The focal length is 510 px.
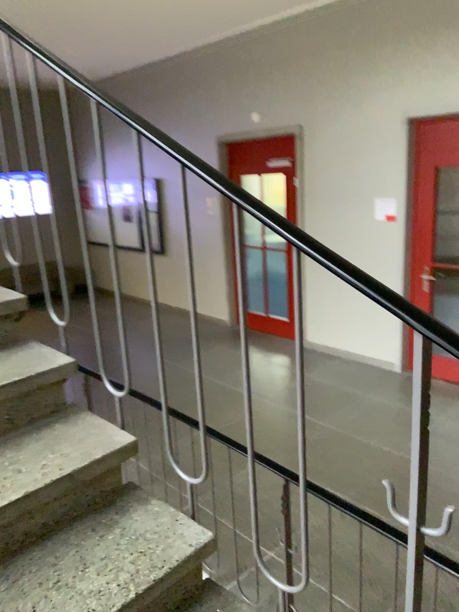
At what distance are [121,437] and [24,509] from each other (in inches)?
11.3

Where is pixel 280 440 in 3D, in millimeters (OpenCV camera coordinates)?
(407, 1116, 4051)

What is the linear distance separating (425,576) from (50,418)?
4.44 feet

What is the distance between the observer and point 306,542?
8.12 feet

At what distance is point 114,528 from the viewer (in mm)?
1275

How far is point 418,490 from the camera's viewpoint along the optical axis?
0.92 metres

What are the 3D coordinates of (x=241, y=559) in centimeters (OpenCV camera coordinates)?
(7, 136, 268)

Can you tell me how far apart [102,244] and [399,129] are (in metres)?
4.01

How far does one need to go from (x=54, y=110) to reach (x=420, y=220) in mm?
4029

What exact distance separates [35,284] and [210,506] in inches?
56.3

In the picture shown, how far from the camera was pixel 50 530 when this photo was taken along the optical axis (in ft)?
4.17

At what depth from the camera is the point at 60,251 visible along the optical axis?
1604 mm

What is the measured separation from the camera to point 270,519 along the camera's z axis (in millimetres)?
3053

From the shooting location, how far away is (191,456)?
279cm

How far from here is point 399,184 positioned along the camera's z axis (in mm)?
4742

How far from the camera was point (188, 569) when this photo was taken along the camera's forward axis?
3.95 ft

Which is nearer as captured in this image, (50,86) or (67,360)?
(50,86)

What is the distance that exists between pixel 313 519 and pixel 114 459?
1.93 m

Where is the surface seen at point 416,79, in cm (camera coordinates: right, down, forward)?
(162, -191, 441)
